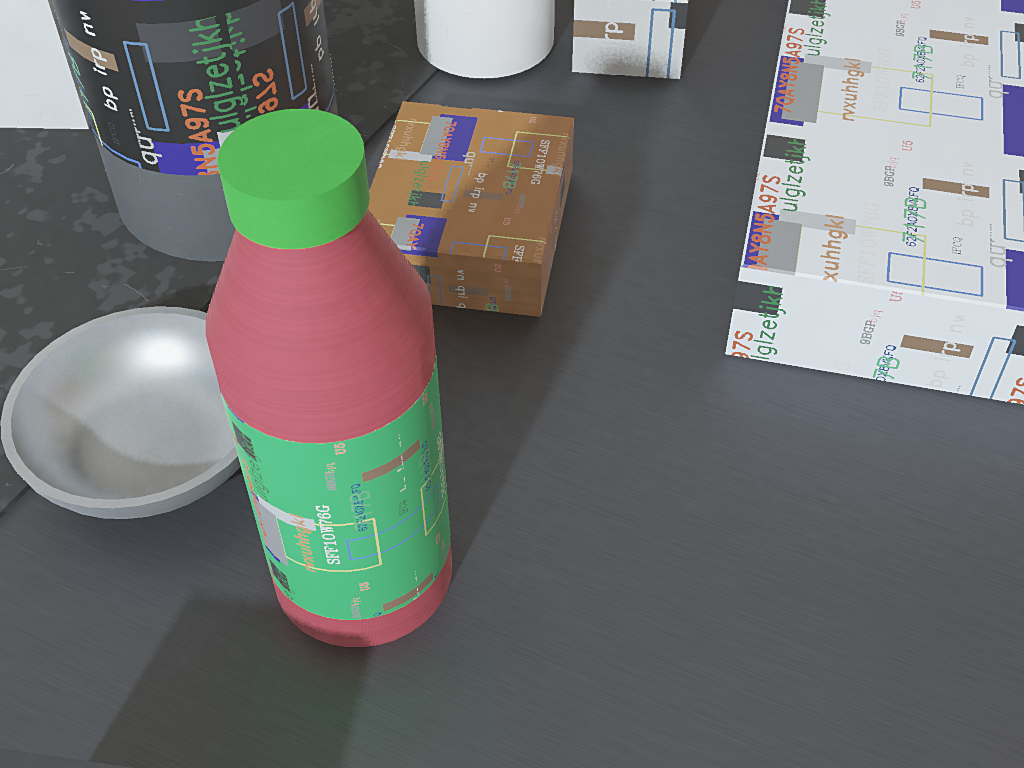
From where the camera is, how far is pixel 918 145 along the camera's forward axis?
440mm

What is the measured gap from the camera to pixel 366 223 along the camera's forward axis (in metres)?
0.274

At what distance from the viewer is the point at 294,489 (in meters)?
0.305

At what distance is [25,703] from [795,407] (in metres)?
0.250

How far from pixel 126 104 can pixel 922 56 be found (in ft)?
0.945

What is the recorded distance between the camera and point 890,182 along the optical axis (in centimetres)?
42.7

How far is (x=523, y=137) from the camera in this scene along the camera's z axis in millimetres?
469

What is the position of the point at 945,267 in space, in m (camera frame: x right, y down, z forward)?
(0.137, -0.037, 0.400)

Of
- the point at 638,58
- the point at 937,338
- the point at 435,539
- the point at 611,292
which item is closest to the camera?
the point at 435,539

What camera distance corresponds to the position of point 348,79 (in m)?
0.536

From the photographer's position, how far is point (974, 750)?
338 millimetres

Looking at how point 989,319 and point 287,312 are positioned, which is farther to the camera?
point 989,319

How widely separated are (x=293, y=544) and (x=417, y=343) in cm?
7.2

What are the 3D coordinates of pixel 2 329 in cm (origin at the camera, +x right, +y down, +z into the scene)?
(-17.7, -1.9, 44.1)

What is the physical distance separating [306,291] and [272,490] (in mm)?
64

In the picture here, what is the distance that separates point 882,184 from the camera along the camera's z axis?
426mm

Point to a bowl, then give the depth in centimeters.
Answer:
(122, 416), 40.9 centimeters
